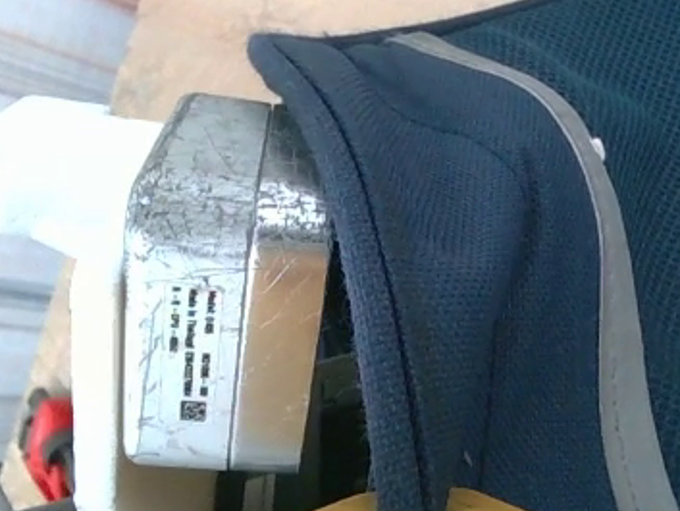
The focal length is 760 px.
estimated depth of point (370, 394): 7.6 cm
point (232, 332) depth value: 9.3 cm
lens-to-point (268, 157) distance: 9.9 cm
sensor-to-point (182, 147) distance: 10.0 cm
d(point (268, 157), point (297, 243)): 1.4 cm
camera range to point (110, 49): 71.7 cm
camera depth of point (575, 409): 14.3 cm
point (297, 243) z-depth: 9.2 cm
